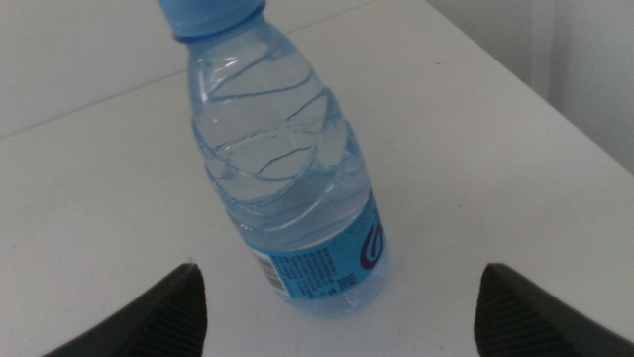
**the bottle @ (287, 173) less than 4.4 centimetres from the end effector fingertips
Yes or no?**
No.

